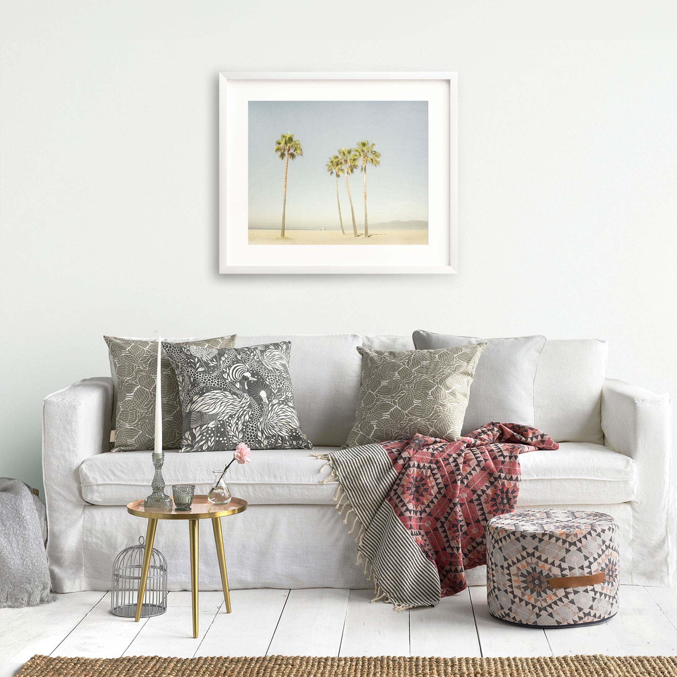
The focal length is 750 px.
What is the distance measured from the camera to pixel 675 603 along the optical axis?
2.47 m

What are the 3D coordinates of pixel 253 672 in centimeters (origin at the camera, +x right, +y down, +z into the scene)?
(-22, 86, 194)

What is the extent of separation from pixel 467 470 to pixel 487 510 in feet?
0.49

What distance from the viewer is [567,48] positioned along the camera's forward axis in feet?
11.7

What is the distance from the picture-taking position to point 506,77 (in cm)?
359

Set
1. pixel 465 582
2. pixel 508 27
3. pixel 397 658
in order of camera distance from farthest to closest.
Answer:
1. pixel 508 27
2. pixel 465 582
3. pixel 397 658

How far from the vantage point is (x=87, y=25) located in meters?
3.57

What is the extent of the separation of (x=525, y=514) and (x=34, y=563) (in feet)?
5.41

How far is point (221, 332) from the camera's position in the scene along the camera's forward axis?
3.60m

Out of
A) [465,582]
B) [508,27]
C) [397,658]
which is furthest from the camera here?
[508,27]

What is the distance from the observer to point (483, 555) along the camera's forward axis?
8.45ft

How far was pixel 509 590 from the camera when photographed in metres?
2.25

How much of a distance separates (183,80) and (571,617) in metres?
2.85

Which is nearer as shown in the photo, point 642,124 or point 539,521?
point 539,521

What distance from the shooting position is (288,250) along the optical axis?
3607mm

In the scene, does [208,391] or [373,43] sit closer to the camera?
[208,391]

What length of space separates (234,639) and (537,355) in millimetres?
1658

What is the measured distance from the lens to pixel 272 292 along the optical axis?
3617 mm

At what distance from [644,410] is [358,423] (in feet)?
3.42

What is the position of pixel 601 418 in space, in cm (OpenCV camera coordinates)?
(109, 33, 311)

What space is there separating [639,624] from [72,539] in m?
1.88

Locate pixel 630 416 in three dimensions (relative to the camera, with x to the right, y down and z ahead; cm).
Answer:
(106, 28, 273)

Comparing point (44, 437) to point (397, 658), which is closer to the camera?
point (397, 658)
